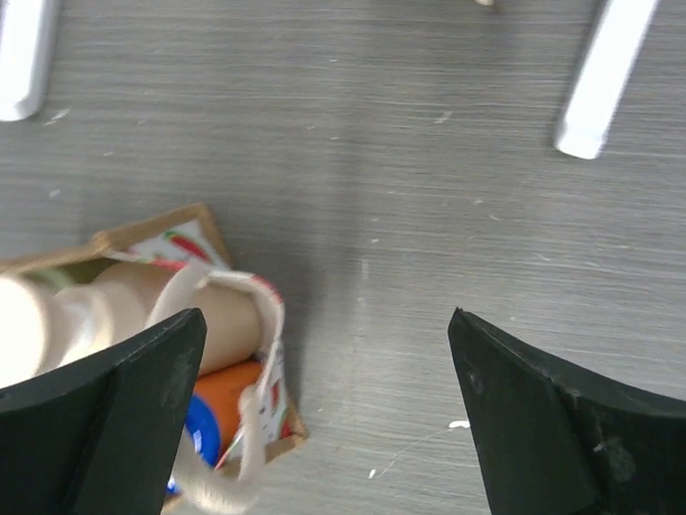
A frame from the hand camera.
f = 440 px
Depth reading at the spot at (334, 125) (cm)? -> 36.2
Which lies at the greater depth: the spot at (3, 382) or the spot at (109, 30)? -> spot at (109, 30)
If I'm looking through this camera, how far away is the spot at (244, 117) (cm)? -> 37.0
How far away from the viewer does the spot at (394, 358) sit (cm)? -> 36.0
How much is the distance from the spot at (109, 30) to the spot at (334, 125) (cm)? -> 22.0
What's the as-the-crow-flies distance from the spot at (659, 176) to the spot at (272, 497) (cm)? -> 40.7
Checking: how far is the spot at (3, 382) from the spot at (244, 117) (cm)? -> 27.0
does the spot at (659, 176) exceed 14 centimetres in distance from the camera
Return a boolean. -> True
